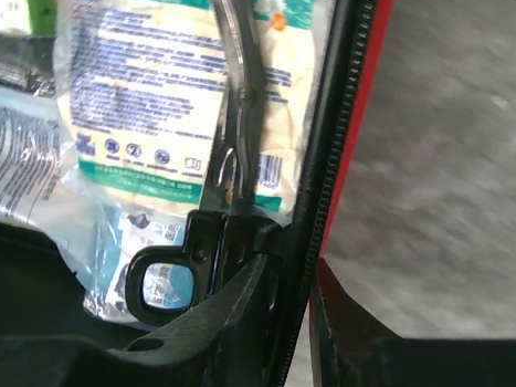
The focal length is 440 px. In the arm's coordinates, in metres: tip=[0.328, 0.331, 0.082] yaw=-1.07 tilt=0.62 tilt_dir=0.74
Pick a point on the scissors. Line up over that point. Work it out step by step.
Scissors: at (219, 244)
Where the gripper would land: (289, 266)
Offset right in the picture ≈ -0.026 m
Offset up in the picture ≈ 0.004 m
Picture right, in the arm's axes = (cos(yaw), sin(yaw)) = (cos(-1.07), sin(-1.07)) = (0.480, -0.877)
Picture up, in the arm's axes = (-sin(yaw), cos(yaw)) = (0.877, 0.480)
Move = offset right · picture right + offset up · picture up = -0.026 · (0.480, -0.877) + 0.004 · (0.877, 0.480) = (-0.009, 0.025) m
Target = tip + move = (0.328, 0.331) + (-0.009, 0.025) = (0.319, 0.356) m
Length of the move = √((-0.009)² + 0.025²) = 0.027 m
Already lined up (within 0.02 m)? 0.027 ≥ 0.02, so no
